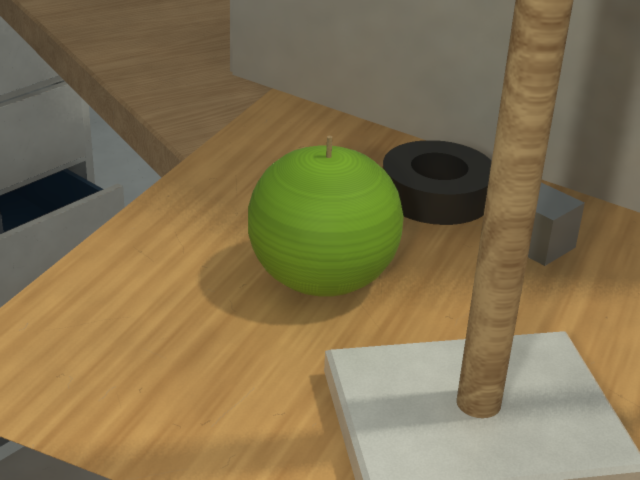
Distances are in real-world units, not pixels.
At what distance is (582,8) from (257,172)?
20.0 centimetres

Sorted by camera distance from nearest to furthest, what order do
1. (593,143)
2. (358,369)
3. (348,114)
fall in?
(358,369) → (593,143) → (348,114)

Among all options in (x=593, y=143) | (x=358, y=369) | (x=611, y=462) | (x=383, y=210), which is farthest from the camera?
(x=593, y=143)

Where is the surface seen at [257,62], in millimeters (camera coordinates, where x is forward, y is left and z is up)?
(707, 42, 119)

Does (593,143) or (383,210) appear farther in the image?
(593,143)

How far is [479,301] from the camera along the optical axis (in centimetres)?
39.0

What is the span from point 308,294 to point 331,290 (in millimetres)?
15

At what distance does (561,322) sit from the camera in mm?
498

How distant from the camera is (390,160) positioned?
23.13 inches

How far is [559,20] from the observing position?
0.329 metres

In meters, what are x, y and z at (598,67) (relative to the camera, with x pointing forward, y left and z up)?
(0.567, -0.150, 0.093)

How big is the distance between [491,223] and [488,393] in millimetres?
75

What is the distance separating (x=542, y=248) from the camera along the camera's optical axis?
53.5cm

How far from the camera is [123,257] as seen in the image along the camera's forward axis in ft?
1.732

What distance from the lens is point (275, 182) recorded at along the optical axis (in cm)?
47.8

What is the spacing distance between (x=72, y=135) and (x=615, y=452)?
1.287m

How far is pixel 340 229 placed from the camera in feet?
1.526

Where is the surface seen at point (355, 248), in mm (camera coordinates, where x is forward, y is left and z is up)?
(469, -16, -4)

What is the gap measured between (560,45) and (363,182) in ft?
0.508

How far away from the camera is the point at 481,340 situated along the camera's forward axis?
0.397 meters

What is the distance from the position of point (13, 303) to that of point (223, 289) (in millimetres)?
98

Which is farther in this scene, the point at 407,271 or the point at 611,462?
the point at 407,271
